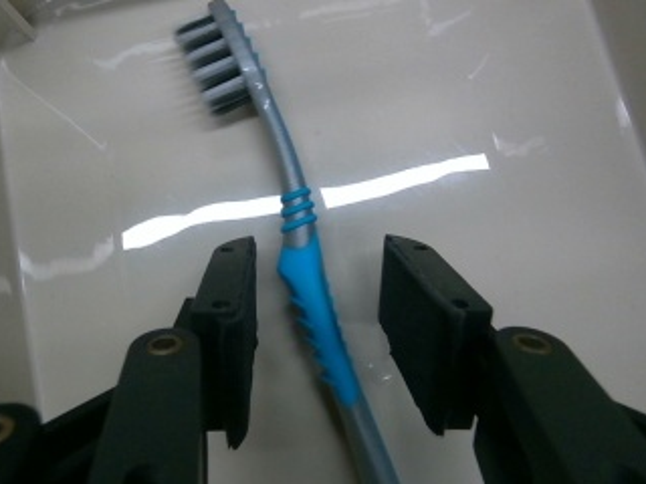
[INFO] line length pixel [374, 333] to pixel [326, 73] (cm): 7.3
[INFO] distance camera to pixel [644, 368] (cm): 12.2
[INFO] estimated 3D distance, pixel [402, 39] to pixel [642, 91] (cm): 6.5
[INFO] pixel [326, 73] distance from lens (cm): 12.5
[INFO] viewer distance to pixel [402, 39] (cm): 12.8
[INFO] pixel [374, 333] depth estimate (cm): 11.6
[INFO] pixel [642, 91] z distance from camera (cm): 12.4
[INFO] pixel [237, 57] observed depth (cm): 11.3
